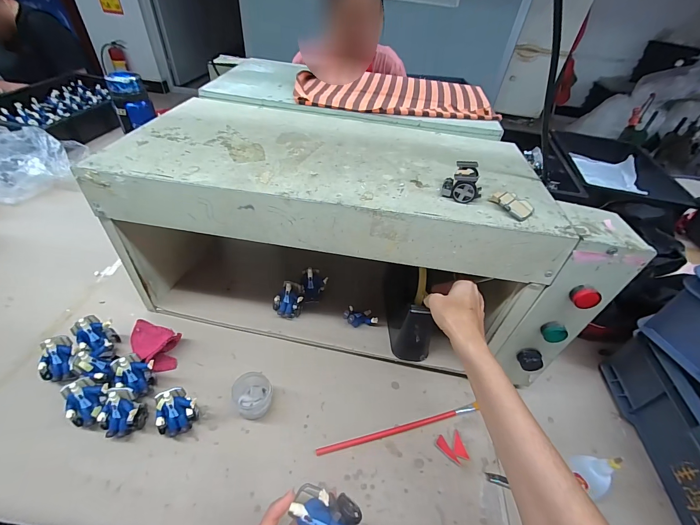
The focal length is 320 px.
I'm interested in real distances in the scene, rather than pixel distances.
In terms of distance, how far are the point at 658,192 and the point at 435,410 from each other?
115.3 centimetres

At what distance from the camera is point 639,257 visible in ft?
1.11

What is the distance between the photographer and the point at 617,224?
37.2 centimetres

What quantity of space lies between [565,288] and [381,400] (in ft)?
0.99

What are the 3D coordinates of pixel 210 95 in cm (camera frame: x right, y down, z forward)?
(-27.2, -32.6, 61.9)

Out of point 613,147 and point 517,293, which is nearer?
point 517,293

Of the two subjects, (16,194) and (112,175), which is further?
(16,194)

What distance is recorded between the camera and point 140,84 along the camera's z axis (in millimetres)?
728

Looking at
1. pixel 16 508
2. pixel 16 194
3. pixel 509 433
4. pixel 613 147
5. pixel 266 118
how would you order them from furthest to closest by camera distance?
pixel 613 147
pixel 16 194
pixel 266 118
pixel 16 508
pixel 509 433

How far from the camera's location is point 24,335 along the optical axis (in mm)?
531

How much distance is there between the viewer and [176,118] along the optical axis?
512 mm

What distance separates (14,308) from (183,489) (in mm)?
474

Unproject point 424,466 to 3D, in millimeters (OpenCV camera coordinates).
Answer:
(101, 277, 430)

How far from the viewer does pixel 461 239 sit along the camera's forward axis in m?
0.36

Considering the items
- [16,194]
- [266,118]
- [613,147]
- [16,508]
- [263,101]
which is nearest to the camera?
[16,508]

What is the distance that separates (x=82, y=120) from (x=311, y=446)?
1.26 m

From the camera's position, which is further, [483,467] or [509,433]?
[483,467]

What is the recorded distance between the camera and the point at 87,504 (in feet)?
1.24

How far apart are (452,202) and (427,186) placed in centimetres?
4.5

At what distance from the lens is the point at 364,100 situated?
658 mm

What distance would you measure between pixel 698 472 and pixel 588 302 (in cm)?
26.5

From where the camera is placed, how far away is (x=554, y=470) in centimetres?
26.5

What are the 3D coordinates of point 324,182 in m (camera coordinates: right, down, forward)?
(-0.032, -0.099, 0.391)
